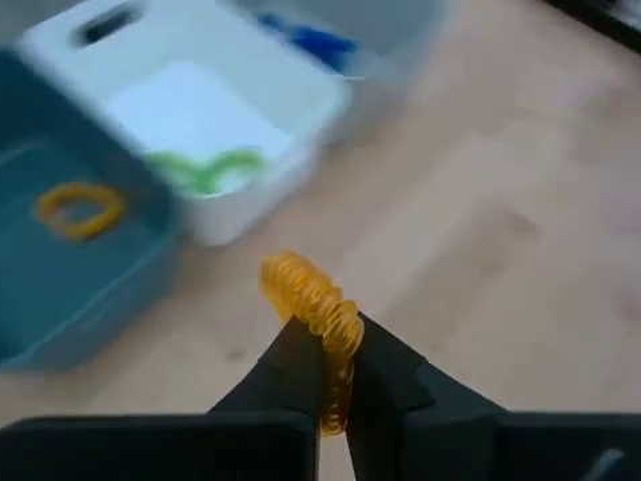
In terms of distance from the camera, does point x=596, y=360 exceed the orange spring keychain at x=311, y=306?
=> Yes
How far away does the orange coil at x=335, y=381 sit from the point where this was shot? (in centimetres)
=> 8.4 cm
how far is it point x=70, y=357 to point x=383, y=277
(in centimetres)
=> 21.3 cm
